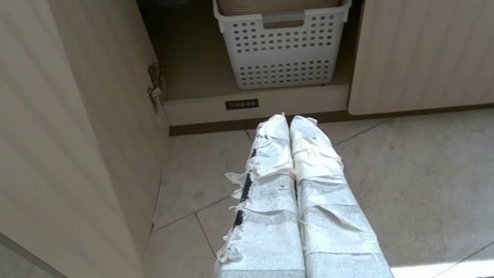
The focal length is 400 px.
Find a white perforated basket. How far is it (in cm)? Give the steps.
Position in the image: (283, 57)
Endpoints: (227, 51), (347, 11)
Apparent size = √((347 - 227)² + (51 - 11)²) = 126 px
True size ≈ 24.9 cm
Distance from the camera = focal length · true size / apparent size = 400 · 24.9 / 126 = 79.0 cm
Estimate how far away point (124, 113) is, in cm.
66.8
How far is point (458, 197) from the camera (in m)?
0.80
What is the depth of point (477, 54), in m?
0.75
